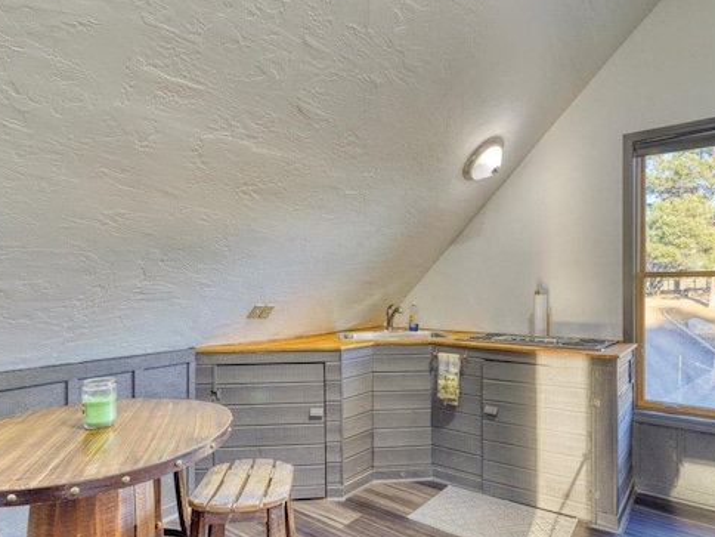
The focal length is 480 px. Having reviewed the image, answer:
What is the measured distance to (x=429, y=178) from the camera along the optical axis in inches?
111

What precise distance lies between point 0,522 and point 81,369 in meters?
0.67

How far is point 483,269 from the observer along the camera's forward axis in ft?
11.8

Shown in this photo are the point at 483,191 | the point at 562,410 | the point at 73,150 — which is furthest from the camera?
the point at 483,191

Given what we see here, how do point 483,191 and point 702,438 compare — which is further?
point 483,191

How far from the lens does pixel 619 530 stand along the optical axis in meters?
2.42

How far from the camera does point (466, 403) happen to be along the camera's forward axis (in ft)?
9.75

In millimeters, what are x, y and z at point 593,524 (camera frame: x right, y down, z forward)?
(1246, 1347, 2485)

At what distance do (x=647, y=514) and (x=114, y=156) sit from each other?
3.13 metres

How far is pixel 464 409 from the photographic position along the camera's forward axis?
117 inches

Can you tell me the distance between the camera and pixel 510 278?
11.3 feet

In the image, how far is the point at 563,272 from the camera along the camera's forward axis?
3206mm

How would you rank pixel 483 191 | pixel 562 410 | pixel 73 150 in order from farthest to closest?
pixel 483 191 > pixel 562 410 > pixel 73 150

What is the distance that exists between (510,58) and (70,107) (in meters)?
1.95

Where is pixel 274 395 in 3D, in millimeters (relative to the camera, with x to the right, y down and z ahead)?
(-482, 744, 2855)

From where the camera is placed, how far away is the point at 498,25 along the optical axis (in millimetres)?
2150

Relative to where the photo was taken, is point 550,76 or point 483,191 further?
point 483,191

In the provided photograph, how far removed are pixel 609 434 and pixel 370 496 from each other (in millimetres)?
1406

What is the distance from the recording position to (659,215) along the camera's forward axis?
2.92 m

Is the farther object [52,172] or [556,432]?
[556,432]

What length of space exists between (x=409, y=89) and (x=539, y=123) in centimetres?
136

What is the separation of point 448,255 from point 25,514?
2.94 m

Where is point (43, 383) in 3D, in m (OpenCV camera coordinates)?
(-1.38, 0.51, 2.21)
